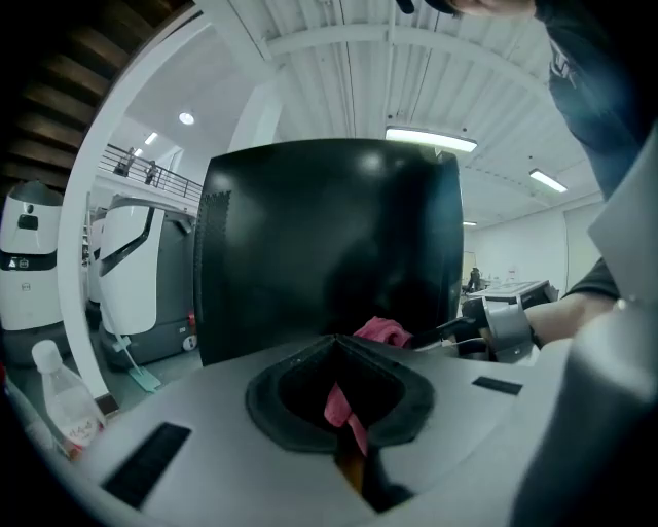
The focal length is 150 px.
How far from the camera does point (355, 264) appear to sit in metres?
0.18

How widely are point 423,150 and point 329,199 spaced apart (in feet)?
0.48

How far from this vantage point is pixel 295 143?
18.4cm

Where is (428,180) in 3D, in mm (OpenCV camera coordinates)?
(123, -99, 169)

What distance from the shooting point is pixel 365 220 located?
6.99 inches

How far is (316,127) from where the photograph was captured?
1820 mm

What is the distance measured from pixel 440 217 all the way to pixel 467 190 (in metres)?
4.19

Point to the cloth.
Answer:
[342,402]

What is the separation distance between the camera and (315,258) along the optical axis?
18.4cm

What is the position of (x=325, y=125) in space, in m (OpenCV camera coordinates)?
(-0.098, -1.847, 1.776)

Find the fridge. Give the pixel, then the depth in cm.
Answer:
(330,242), 18.2 cm

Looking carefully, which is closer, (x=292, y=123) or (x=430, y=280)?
(x=430, y=280)

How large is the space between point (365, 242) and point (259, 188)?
0.517 feet

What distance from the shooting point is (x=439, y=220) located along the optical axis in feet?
0.55

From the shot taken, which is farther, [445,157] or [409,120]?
[409,120]

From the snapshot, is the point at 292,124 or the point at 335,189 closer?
the point at 335,189

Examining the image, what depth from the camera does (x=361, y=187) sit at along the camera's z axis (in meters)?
0.18

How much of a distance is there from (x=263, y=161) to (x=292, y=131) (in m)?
2.11

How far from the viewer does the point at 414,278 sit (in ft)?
0.57
